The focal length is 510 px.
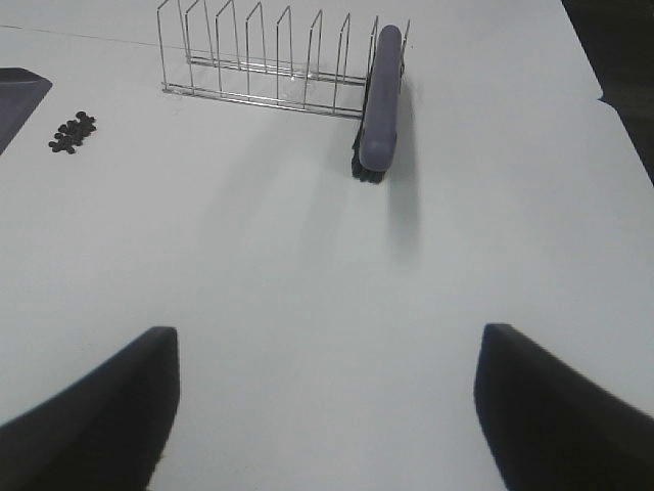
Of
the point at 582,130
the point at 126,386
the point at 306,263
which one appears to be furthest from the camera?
the point at 582,130

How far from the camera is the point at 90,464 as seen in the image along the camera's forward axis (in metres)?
0.07

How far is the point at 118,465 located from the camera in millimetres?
74

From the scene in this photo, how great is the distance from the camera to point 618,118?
2.270 feet

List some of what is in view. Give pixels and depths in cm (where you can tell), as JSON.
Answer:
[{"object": "brush", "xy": [380, 97], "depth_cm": 46.0}, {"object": "wire rack", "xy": [267, 56]}, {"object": "beans", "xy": [72, 134], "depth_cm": 59.6}, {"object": "dustpan", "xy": [18, 97], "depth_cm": 64.0}]

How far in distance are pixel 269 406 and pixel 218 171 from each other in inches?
11.10

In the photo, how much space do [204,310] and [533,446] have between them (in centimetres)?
38.2

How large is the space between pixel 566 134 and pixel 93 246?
1.873ft

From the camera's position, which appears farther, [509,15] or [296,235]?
[509,15]

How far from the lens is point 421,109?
2.237 ft

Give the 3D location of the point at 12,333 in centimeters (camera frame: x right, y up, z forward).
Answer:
(-25.0, -8.5, 41.1)

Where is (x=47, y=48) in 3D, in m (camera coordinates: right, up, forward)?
(-0.398, 0.255, 0.735)

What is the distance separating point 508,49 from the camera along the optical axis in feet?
2.68

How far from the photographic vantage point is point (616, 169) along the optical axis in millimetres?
613

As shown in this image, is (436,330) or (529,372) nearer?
(529,372)

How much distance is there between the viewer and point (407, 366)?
0.41 meters

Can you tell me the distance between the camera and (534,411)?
0.273ft

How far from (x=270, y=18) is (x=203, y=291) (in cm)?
55.9
